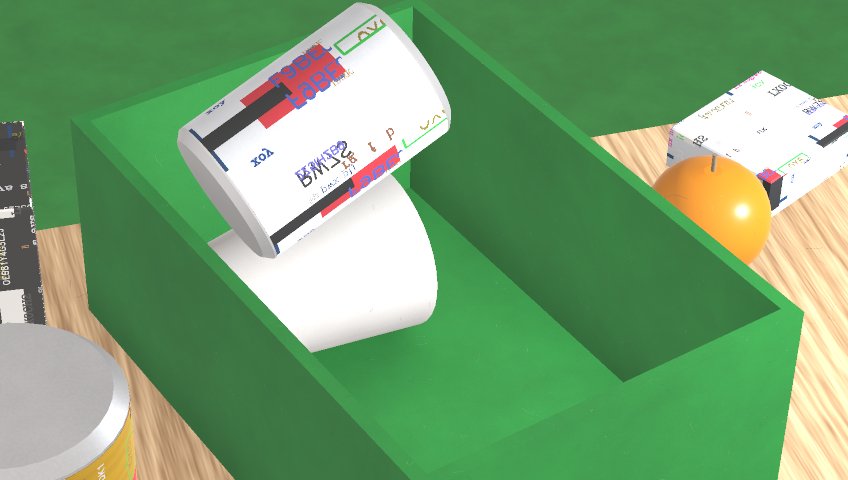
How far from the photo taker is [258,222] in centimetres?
102.0

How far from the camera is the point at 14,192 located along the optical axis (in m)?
0.965

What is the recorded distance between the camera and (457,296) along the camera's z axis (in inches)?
46.07

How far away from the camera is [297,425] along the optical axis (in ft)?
3.214

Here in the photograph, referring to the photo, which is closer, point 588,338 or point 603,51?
point 588,338

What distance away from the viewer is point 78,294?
1.171 m

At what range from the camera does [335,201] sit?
1.041 meters

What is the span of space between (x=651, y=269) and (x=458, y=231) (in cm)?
17.4

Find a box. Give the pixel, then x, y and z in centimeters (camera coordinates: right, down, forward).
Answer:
(768, 136), at (18.8, -5.7, 124.4)

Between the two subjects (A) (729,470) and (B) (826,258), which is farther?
(B) (826,258)

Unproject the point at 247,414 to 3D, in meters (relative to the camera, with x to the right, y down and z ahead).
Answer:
(-0.080, 0.079, 1.025)

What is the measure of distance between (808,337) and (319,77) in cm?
30.0

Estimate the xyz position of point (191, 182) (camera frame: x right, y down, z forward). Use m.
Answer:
(-0.117, -0.029, 1.145)

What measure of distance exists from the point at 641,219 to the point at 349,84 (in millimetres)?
150

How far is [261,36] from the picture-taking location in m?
2.835

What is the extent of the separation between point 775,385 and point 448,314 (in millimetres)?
213

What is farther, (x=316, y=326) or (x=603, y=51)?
(x=603, y=51)

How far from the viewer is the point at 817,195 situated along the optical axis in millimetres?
1247
